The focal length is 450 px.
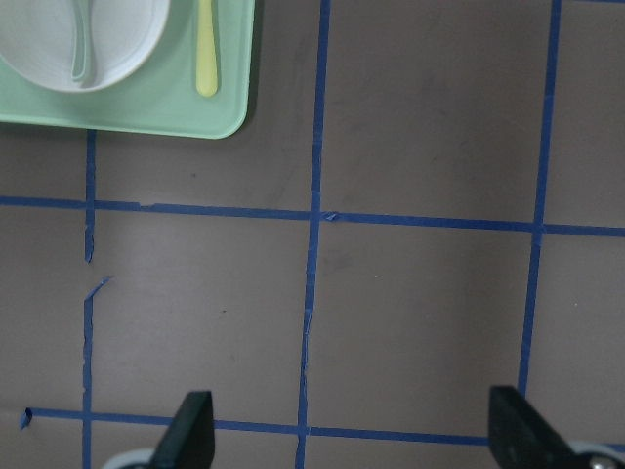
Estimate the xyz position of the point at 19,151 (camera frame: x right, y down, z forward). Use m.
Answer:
(-0.318, -0.091, 0.487)

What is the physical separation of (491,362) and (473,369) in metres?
0.022

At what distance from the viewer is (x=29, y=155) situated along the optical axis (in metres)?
0.487

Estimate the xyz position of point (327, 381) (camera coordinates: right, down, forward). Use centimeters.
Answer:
(1.5, 16.2, 50.5)

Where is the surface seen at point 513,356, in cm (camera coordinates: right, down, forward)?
(21.9, 13.2, 49.7)

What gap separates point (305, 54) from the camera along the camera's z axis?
47.1 centimetres

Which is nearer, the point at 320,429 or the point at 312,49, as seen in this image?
the point at 312,49

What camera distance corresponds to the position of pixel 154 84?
0.477 m

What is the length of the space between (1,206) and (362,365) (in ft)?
1.421

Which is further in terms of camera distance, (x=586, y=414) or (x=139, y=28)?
(x=586, y=414)

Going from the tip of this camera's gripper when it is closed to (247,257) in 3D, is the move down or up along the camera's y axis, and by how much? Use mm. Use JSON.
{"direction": "up", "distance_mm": 35}

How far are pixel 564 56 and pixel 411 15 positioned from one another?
0.536 feet

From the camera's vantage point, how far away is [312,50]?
471 millimetres

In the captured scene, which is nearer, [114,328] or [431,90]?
[431,90]

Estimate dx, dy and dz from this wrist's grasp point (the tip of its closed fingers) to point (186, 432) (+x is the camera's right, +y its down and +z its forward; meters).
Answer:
(-0.046, -0.006, -0.041)

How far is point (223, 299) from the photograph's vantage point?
0.498 meters

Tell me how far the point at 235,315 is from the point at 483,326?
0.272m

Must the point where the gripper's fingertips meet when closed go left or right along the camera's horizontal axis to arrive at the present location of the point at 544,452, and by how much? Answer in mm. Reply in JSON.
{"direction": "right", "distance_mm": 44}

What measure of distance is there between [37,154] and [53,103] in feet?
0.191

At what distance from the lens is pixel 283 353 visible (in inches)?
19.80

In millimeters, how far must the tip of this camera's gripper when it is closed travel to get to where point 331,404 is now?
370

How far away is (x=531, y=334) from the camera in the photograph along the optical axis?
0.494 metres

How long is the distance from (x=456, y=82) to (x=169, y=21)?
12.02 inches

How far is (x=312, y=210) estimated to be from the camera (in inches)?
19.17

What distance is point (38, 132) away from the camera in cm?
48.5
